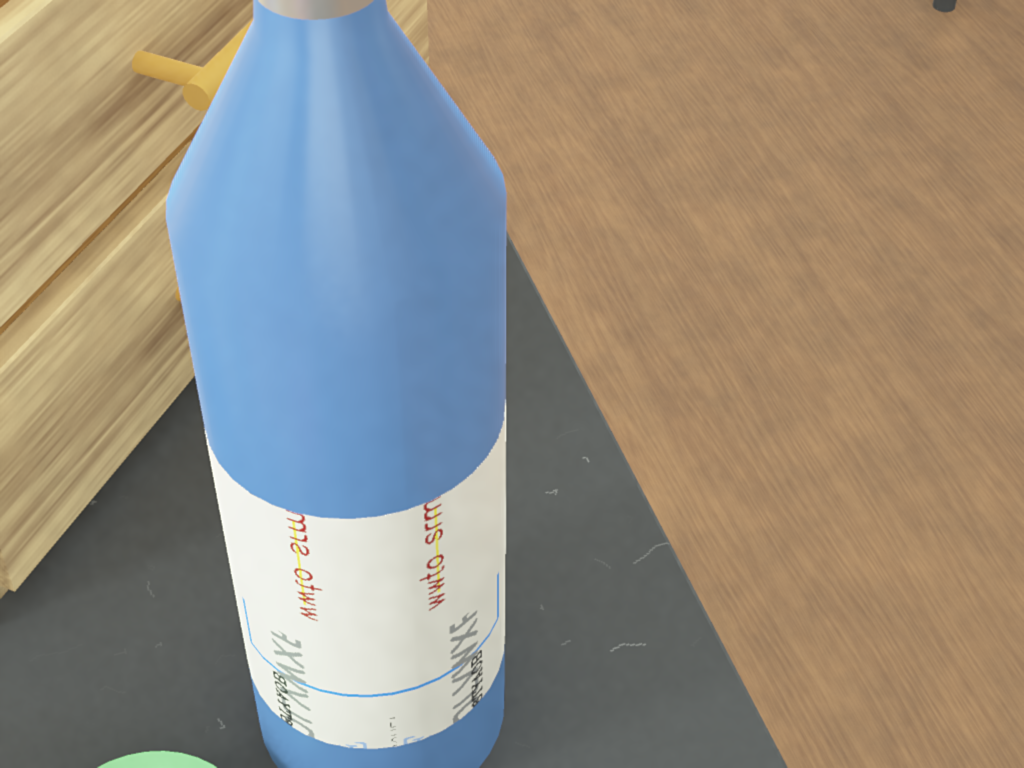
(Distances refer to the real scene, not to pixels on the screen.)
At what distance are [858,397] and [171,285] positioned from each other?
1.018 m

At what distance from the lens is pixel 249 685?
59.4 centimetres

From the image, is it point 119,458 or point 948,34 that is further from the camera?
point 948,34

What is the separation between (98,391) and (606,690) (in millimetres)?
221

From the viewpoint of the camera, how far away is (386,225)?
15.35 inches

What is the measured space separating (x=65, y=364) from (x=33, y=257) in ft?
0.172

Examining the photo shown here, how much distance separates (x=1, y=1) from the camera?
68.7 centimetres

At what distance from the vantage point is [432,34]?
6.502 ft

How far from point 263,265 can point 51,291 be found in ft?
0.719

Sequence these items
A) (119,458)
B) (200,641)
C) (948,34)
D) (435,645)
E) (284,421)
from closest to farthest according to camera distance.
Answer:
1. (284,421)
2. (435,645)
3. (200,641)
4. (119,458)
5. (948,34)

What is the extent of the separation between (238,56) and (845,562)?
110.3 centimetres

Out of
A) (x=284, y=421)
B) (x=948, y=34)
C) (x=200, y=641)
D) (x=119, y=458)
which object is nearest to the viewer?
(x=284, y=421)

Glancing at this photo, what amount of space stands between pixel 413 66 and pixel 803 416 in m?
1.183

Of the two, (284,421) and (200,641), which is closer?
(284,421)

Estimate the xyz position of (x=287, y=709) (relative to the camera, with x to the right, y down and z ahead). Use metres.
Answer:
(-0.073, 0.105, 0.529)

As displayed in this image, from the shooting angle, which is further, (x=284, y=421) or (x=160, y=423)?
(x=160, y=423)

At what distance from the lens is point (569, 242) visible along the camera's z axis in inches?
67.27

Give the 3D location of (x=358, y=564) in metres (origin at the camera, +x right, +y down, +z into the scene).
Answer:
(-0.043, 0.051, 0.462)

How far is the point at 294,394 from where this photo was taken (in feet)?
1.361

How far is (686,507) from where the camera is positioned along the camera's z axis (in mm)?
1453

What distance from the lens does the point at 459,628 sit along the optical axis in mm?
503

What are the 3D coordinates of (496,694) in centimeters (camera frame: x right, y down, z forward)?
(-0.5, 10.6, 55.9)

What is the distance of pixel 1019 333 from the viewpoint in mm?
1615
